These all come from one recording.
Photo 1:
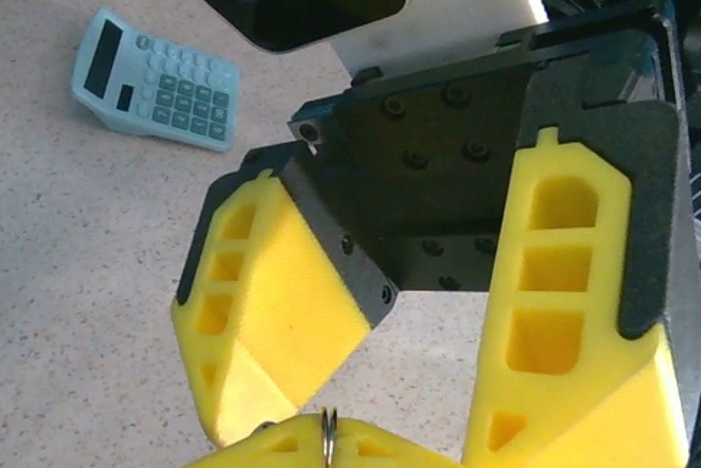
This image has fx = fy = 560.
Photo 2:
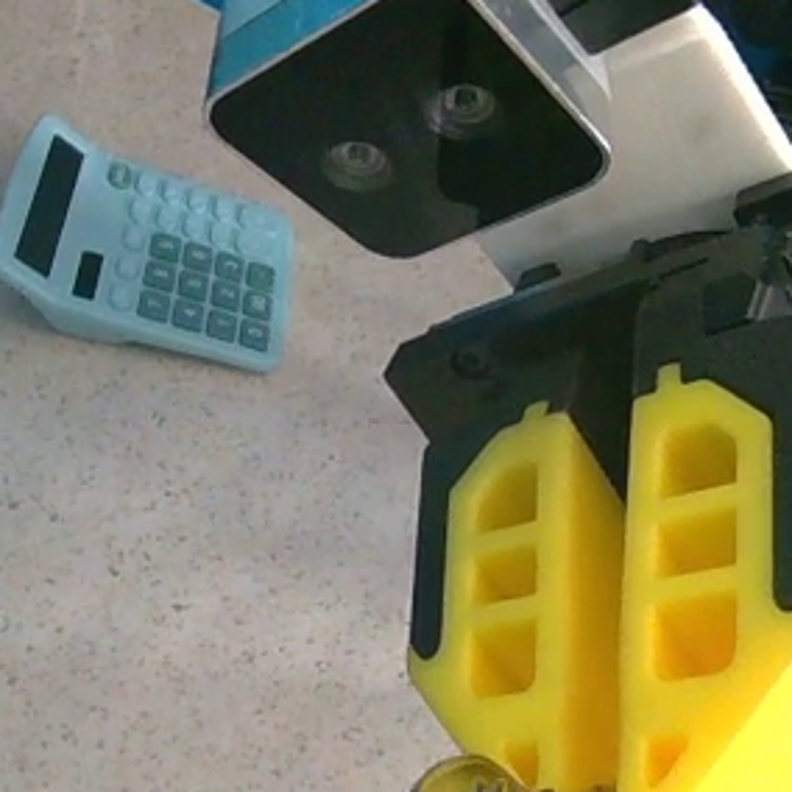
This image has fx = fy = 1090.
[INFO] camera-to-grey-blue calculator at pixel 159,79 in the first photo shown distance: 51.8 centimeters
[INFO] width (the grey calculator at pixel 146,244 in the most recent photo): 14.6 centimeters
